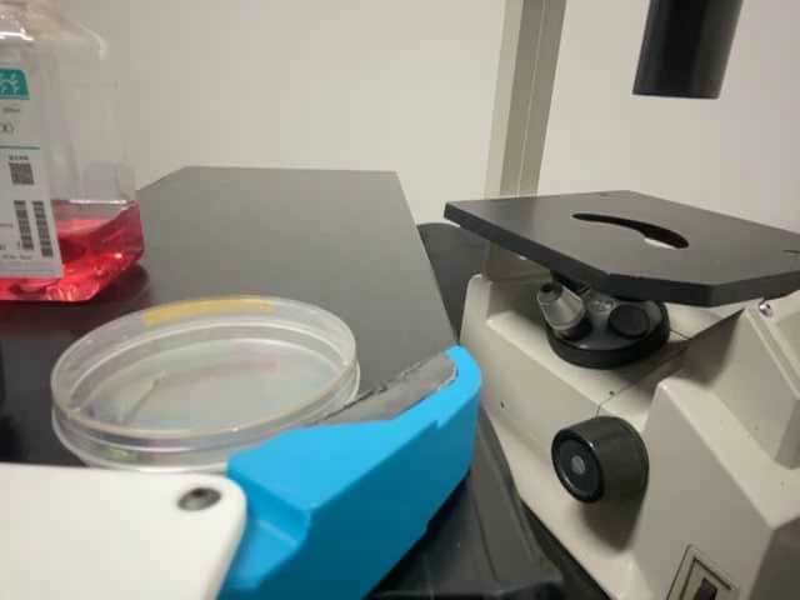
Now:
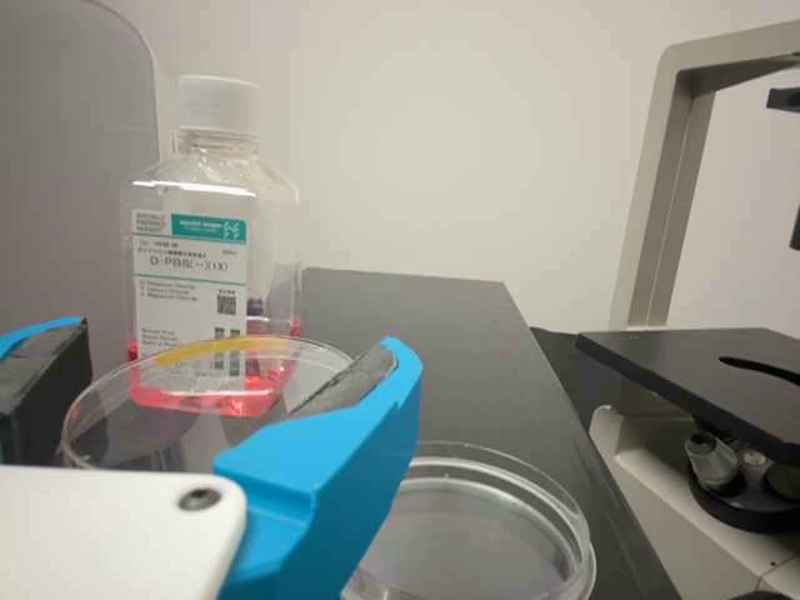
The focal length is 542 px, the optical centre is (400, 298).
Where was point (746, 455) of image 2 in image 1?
[596, 302]
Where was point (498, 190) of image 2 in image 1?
[396, 79]
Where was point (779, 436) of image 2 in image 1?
[604, 269]
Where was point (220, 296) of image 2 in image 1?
[12, 164]
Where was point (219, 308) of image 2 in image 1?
[13, 177]
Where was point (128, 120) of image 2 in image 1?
out of view
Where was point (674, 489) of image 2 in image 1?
[534, 342]
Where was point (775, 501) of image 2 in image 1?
[617, 339]
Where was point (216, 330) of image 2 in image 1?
[16, 204]
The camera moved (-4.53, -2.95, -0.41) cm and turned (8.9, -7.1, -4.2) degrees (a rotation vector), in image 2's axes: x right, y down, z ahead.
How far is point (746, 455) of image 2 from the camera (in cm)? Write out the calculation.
Match in image 1: (596, 302)
Lens distortion: small
Corrected for the turn = (596, 302) rotated by (-8.9, 7.1, 4.2) degrees = (676, 408)
Shift in x = 676 − 746 = -70 px
Pixels from centre = 676 − 400 = 276 px
Depth = (focal length × move right − pixels from centre × move ahead) ÷ shift = (542 × (-4.53) − 276 × (-0.41)) ÷ (-70) = (-2455.26 − (-113.16)) ÷ (-70) = -2342.1 ÷ (-70) = 33.5 cm
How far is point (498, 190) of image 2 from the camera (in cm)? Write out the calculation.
Match in image 1: (396, 79)
Lens distortion: small
Corrected for the turn = (396, 79) rotated by (-8.9, 7.1, 4.2) degrees = (475, 173)
Shift in x = 475 − 498 = -23 px
Pixels from centre = 475 − 400 = 75 px
Depth = (focal length × move right − pixels from centre × move ahead) ÷ shift = (542 × (-4.53) − 75 × (-0.41)) ÷ (-23) = (-2455.26 − (-30.75)) ÷ (-23) = -2424.51 ÷ (-23) = 105.4 cm
